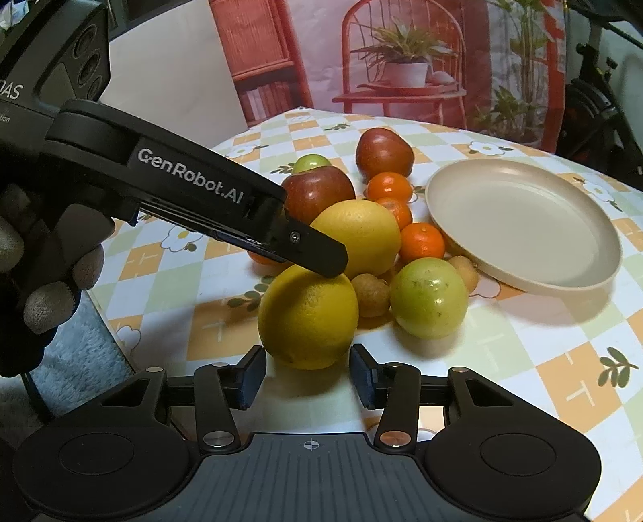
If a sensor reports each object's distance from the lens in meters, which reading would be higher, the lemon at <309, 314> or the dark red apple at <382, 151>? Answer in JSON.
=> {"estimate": "the dark red apple"}
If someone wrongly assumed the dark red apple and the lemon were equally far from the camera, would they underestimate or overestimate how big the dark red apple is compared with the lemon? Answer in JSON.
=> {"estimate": "underestimate"}
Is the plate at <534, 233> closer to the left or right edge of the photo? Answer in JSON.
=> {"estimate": "right"}
